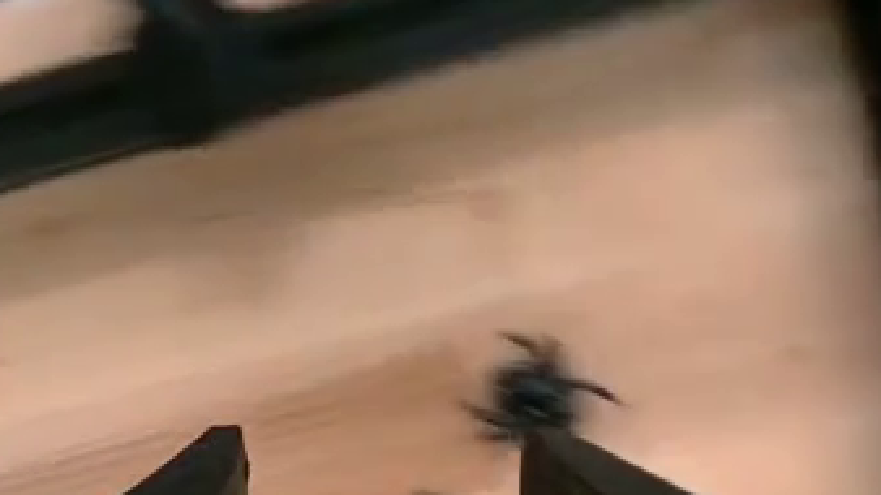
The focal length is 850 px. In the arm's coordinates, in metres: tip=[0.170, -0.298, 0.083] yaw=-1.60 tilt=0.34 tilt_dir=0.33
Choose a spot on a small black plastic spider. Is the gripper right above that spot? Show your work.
Small black plastic spider: pixel (535, 384)
Where the gripper would land: (410, 379)
Offset right in the picture ≈ 0.028 m
Offset up in the picture ≈ 0.000 m
Picture right, in the arm's axes = (cos(yaw), sin(yaw)) = (cos(-1.60), sin(-1.60)) = (-0.029, -1.000)
Picture up, in the arm's axes = (-sin(yaw), cos(yaw)) = (1.000, -0.029)
Move = offset right * picture right + offset up * picture up = 0.028 * (-0.029, -1.000) + 0.000 * (1.000, -0.029) = (-0.001, -0.028) m
Goal = tip + move = (0.170, -0.298) + (-0.001, -0.028) = (0.169, -0.326) m
Distance to move = sqrt((-0.001)^2 + (-0.028)^2) = 0.028 m
Lined up (within 0.02 m)? 0.028 >= 0.02, so no
